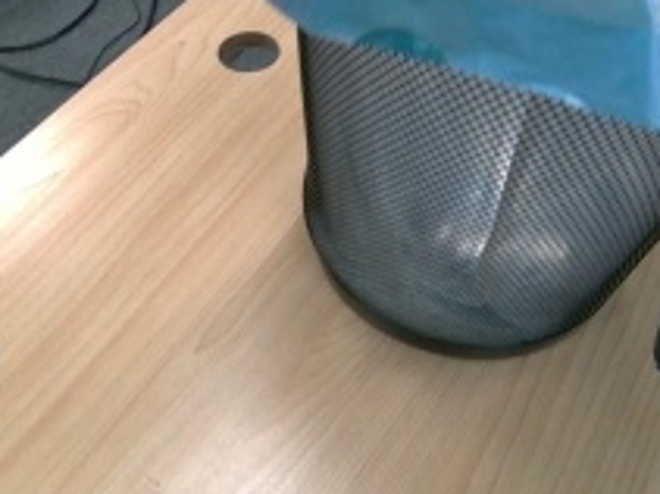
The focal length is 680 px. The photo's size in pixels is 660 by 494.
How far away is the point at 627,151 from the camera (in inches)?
9.91

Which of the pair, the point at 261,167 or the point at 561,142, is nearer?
the point at 561,142

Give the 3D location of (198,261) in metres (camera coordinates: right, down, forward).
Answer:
(-0.083, 0.009, 0.420)

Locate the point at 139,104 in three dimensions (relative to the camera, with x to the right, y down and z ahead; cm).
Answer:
(-14.4, -10.7, 50.0)

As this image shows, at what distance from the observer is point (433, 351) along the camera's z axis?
38.6 centimetres

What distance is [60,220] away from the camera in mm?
436

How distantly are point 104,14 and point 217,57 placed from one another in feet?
3.99

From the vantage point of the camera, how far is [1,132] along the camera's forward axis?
1.36 metres

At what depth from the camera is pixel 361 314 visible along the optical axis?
0.40m

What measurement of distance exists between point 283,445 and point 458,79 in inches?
8.37

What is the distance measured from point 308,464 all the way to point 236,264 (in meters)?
0.13

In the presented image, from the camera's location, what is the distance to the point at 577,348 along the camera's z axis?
0.39 meters

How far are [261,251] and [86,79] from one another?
3.927 feet

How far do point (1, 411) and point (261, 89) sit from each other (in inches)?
11.30

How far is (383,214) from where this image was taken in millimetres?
316

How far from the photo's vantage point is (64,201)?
0.45 meters

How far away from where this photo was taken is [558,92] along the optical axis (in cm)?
16.3

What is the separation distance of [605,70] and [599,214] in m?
0.14

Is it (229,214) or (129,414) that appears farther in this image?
(229,214)

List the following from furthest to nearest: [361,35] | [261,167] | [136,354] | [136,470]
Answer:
[261,167], [136,354], [136,470], [361,35]

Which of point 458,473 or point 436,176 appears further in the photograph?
point 458,473

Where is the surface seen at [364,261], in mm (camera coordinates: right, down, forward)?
(17, 7, 360)

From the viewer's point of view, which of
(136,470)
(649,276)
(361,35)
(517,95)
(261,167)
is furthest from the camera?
(261,167)
